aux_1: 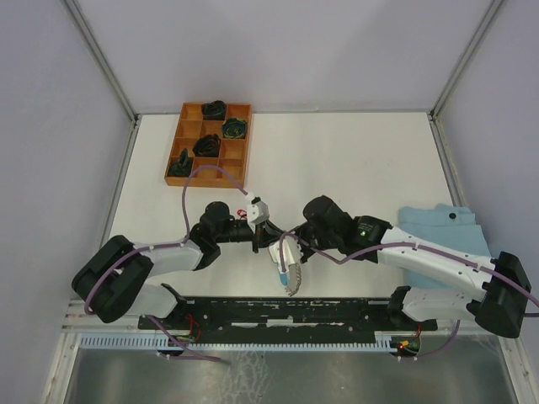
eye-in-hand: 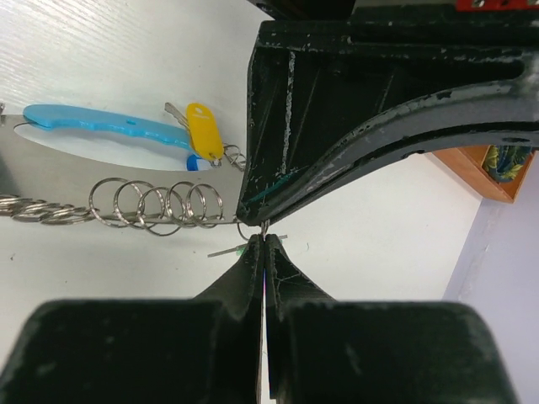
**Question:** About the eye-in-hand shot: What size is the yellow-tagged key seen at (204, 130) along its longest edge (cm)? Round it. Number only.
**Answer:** 5

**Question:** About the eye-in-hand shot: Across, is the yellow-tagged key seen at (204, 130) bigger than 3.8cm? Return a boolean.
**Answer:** false

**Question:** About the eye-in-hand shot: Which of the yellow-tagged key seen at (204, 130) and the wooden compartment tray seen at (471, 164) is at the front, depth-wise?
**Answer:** yellow-tagged key

